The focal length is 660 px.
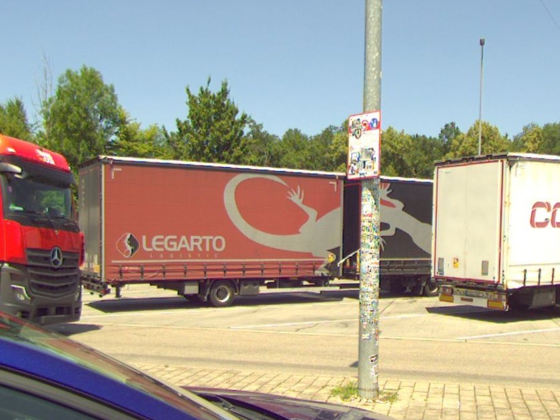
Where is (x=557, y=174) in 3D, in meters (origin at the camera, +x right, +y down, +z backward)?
(7.09, -0.85, -16.86)

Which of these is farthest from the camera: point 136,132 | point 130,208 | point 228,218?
point 136,132

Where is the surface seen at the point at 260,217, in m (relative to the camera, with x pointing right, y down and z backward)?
(-0.58, 0.24, -19.75)

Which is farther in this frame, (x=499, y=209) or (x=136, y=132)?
(x=136, y=132)

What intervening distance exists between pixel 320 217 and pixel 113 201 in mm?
6624

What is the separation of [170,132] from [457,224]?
3238cm

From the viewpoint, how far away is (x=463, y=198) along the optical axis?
16899mm

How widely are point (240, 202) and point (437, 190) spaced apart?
5.67m

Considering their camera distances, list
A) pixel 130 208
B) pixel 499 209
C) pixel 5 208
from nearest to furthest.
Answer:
pixel 5 208, pixel 499 209, pixel 130 208

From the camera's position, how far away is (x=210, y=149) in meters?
45.5

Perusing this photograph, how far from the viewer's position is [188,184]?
18604 mm

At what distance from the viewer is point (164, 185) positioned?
18280mm

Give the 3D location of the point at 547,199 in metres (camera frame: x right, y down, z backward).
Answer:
(6.77, -0.25, -16.67)

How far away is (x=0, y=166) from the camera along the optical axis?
39.7ft

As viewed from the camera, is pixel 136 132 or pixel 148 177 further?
pixel 136 132

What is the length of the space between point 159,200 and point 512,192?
9.23m

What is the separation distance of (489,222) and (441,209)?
1685mm

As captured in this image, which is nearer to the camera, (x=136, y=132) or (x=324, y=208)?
(x=324, y=208)

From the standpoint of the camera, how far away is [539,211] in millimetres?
16503

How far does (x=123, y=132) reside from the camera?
42.8 metres

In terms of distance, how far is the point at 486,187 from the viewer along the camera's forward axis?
16.2 meters

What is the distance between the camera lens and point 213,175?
62.4 feet

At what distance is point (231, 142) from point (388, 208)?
975 inches
